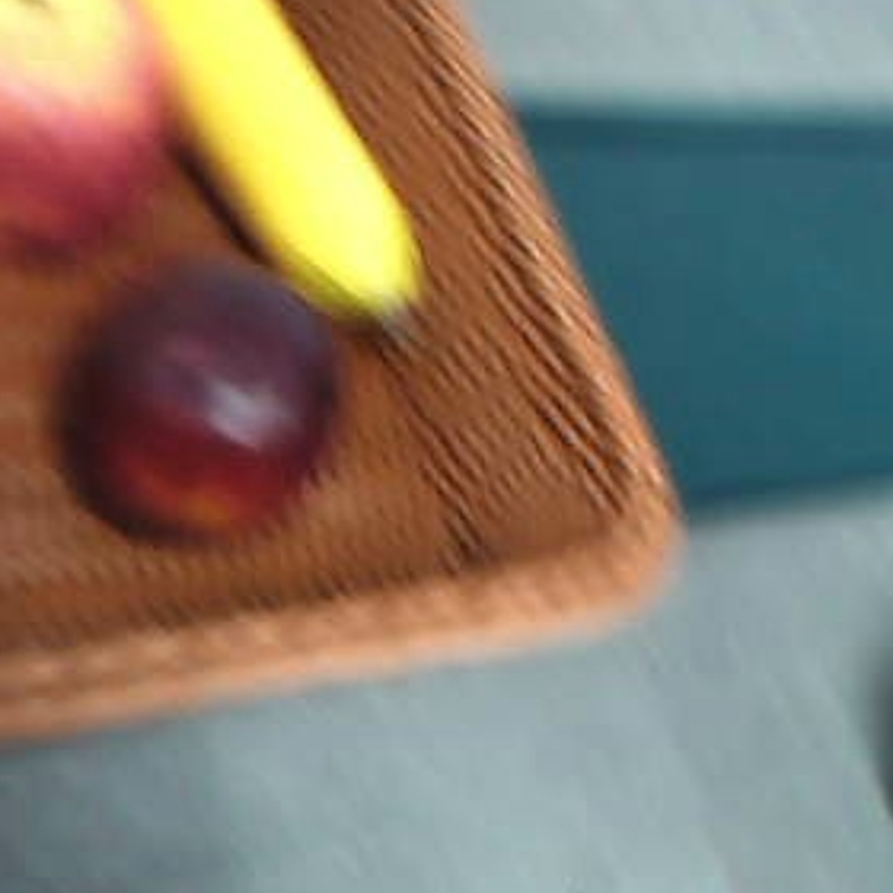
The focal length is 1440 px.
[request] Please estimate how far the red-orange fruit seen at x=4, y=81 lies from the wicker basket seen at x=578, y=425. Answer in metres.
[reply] 0.15
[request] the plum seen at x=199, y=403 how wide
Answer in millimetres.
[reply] 57
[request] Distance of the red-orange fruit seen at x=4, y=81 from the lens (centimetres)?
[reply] 32
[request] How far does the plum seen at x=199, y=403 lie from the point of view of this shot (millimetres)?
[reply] 309
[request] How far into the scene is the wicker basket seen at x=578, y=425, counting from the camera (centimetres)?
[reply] 36
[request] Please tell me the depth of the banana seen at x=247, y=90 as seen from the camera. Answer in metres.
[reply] 0.37
